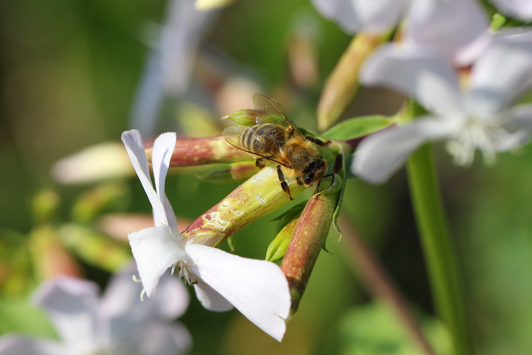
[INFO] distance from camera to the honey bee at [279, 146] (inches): 4.6
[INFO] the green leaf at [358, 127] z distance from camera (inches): 4.7
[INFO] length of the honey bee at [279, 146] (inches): 0.5
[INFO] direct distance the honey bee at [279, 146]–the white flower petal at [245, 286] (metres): 0.025
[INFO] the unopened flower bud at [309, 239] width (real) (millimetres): 4
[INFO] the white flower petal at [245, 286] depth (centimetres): 9.8
